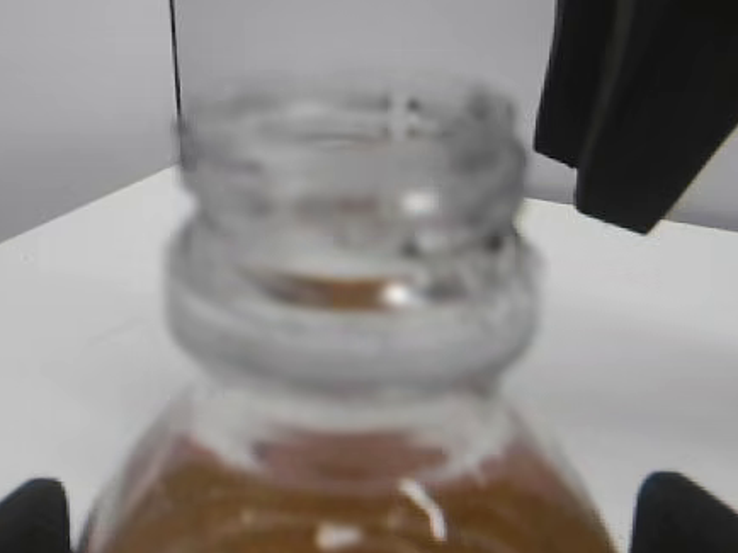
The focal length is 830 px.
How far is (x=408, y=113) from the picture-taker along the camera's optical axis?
25.94 inches

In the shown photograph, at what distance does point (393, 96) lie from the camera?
2.186 feet

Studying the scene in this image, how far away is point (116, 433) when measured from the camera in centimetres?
36.5

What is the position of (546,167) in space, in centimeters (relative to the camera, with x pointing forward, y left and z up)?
(66.6, -13.9, 8.5)

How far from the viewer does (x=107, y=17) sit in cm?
67.4

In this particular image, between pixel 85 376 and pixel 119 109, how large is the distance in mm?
367

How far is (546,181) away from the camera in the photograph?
0.665 metres

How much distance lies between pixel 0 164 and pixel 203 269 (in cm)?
22.6

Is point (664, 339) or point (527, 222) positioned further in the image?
point (527, 222)

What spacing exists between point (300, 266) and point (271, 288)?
0.097 ft

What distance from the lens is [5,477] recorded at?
335 millimetres

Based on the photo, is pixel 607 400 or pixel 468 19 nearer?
pixel 607 400

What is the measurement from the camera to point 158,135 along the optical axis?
0.753 m

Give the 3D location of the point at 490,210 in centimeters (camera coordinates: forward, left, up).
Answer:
(60.2, -8.7, 4.7)

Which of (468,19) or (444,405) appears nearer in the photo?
(444,405)

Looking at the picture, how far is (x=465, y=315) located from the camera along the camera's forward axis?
467 mm

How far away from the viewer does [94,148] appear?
0.698 metres

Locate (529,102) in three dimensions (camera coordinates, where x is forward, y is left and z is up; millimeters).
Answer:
(641, -121, 131)

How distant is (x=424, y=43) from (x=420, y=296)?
0.254 metres

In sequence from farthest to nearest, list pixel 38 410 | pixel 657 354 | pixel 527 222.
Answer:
1. pixel 527 222
2. pixel 657 354
3. pixel 38 410

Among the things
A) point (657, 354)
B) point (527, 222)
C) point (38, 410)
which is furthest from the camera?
point (527, 222)

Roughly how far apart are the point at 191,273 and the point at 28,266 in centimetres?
10.2

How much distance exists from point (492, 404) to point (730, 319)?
0.182 meters
